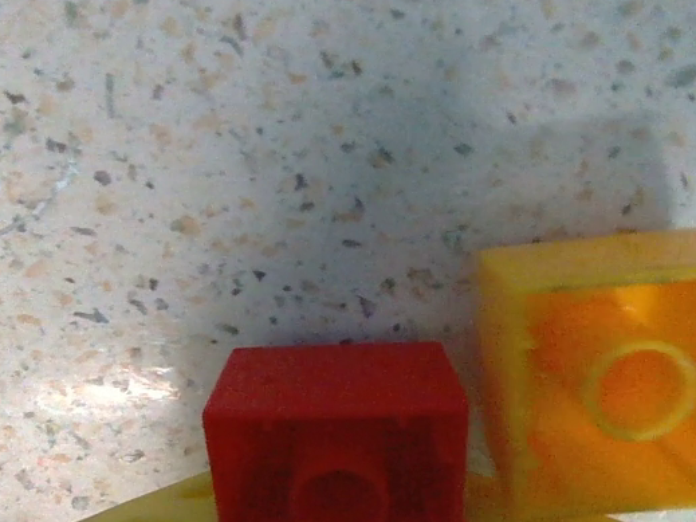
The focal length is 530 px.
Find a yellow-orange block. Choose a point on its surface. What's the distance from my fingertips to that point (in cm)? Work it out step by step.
Where the fingertips would meet: at (343, 494), depth ≈ 9.3 cm
Yellow-orange block: at (621, 341), depth ≈ 6.4 cm
Ahead = object depth − fingertip depth = 6.4 − 9.3 = -2.9 cm
Right of the fingertips ≈ 3.4 cm
Down from the fingertips ≈ -2.9 cm
Distance = √(ahead² + right² + down²) = √((-2.9)² + 3.4² + (-2.9)²) = 5.3 cm
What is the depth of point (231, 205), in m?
0.078
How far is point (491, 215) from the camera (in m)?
0.077
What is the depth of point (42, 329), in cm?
8.6
